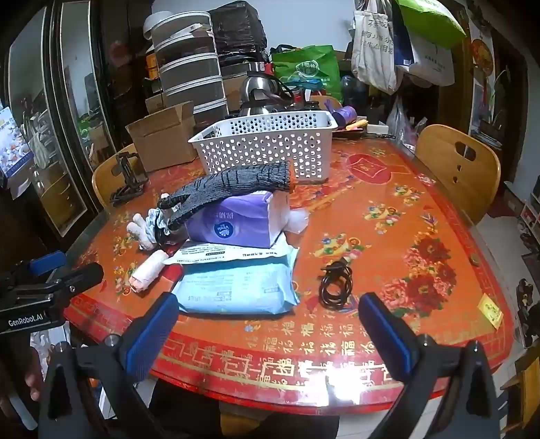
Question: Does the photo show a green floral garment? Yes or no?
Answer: No

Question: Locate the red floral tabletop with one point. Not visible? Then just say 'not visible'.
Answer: (392, 236)

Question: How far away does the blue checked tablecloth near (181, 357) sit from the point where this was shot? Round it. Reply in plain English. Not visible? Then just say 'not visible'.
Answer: not visible

